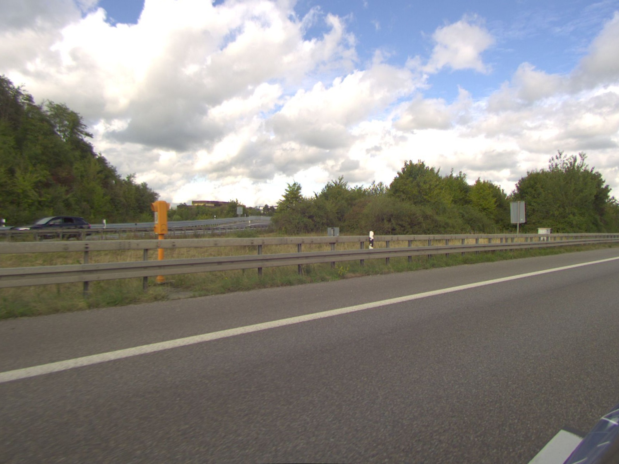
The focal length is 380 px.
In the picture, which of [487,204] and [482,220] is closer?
[482,220]

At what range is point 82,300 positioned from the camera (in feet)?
22.9

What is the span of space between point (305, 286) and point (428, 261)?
6774mm

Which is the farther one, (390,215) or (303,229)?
(303,229)

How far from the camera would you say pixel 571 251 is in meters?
22.9

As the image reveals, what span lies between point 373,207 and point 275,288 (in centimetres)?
2356

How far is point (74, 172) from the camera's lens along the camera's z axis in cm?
6337

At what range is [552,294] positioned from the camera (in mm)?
8607

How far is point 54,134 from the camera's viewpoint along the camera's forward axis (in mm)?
66114

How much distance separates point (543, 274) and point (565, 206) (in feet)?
107

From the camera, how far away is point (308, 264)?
35.8 ft

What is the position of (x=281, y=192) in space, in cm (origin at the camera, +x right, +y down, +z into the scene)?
(-287, -391, 3981)

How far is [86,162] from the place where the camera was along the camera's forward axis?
71.0 meters

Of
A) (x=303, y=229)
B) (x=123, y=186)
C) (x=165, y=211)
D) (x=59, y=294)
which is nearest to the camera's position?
(x=59, y=294)

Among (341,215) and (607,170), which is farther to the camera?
(607,170)

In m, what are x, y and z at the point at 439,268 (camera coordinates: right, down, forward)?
(4.54, 1.22, 13.45)

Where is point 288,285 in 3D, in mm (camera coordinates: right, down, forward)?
(-527, 1259, 9361)

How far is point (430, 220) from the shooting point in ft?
96.9

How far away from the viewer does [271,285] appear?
363 inches

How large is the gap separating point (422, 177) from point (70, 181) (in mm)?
57655

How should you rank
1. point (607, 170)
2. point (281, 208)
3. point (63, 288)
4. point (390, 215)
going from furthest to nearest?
1. point (607, 170)
2. point (281, 208)
3. point (390, 215)
4. point (63, 288)

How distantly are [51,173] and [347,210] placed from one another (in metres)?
48.3

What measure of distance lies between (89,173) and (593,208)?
7633 cm
